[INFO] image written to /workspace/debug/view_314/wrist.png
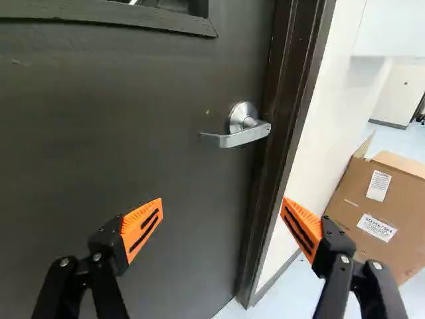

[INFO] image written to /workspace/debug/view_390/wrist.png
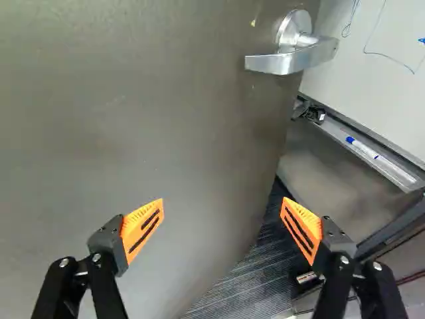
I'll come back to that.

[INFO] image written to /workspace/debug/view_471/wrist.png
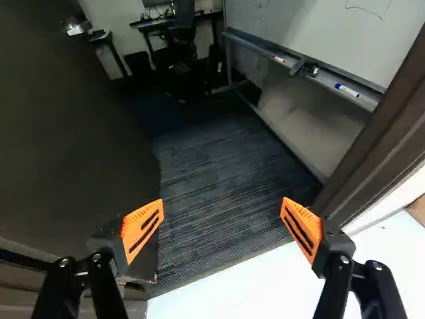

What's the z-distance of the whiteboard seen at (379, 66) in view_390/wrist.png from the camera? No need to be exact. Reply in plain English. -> Approximately 19 inches.
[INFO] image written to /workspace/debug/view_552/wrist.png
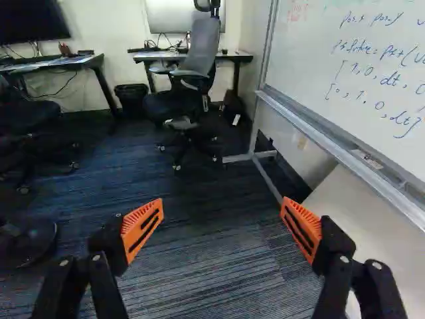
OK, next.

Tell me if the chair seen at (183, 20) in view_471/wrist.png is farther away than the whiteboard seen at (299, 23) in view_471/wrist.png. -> Yes
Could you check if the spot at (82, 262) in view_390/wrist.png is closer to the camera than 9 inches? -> Yes
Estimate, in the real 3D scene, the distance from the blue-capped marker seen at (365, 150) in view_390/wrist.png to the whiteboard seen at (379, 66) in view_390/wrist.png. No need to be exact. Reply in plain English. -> Looks like 10 inches.
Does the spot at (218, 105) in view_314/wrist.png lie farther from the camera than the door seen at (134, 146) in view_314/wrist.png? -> Yes
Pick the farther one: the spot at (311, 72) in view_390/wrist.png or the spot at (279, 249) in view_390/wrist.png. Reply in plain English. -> The spot at (279, 249) in view_390/wrist.png is further away.
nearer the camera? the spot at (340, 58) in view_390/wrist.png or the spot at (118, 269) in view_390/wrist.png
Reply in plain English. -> The spot at (118, 269) in view_390/wrist.png sits closer.
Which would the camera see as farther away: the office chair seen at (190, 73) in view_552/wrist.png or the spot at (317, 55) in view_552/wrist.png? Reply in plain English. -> I'd go with the office chair seen at (190, 73) in view_552/wrist.png.
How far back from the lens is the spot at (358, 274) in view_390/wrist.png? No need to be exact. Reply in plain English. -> It's about 4 inches away.
